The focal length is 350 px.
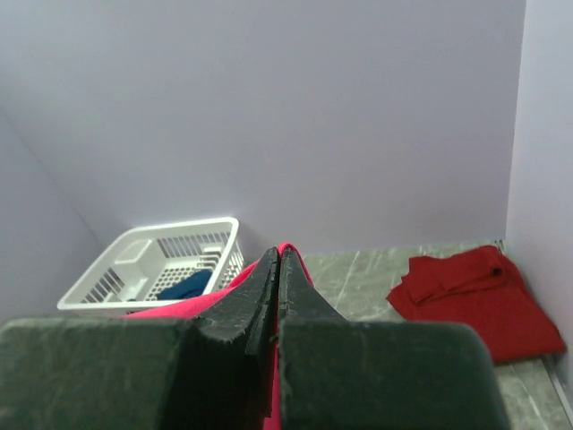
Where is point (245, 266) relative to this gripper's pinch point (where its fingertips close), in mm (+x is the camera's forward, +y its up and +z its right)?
(914, -141, -139)

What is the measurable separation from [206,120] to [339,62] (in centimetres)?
33.6

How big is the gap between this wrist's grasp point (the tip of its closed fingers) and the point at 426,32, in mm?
664

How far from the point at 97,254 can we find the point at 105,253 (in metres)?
0.169

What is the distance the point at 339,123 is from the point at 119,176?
63.3 cm

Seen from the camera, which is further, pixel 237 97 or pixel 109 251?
pixel 109 251

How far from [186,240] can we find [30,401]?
1.073 metres

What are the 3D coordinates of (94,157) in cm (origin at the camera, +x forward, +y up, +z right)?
(95.7, 15.5, -54.7)

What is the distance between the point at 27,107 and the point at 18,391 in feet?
3.735

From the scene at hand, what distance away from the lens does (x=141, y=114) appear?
85.5 centimetres

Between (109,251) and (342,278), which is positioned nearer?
(342,278)

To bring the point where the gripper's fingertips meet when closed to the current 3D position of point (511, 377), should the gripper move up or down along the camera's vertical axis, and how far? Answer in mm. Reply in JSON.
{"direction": "down", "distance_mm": 265}

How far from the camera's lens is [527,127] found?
0.655 meters

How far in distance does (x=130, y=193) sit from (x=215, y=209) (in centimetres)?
25.9

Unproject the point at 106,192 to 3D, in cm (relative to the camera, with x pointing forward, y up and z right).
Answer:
(102.3, 6.3, -54.9)

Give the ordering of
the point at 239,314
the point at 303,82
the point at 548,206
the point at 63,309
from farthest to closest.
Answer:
the point at 63,309 → the point at 303,82 → the point at 548,206 → the point at 239,314

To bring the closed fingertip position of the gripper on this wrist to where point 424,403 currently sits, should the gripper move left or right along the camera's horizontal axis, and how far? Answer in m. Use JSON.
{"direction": "right", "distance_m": 0.016}

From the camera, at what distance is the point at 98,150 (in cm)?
94.3

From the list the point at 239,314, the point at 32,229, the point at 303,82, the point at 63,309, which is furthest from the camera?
the point at 32,229

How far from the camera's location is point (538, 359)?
61.4 centimetres

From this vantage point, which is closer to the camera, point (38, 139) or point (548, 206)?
point (548, 206)

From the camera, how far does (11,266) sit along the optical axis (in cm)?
88.3

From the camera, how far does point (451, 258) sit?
30.34 inches

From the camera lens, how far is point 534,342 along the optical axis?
1.959 feet

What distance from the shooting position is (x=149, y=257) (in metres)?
1.051

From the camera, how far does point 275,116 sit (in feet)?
2.614

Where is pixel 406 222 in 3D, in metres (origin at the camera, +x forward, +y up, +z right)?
(0.893, -0.023, 0.285)
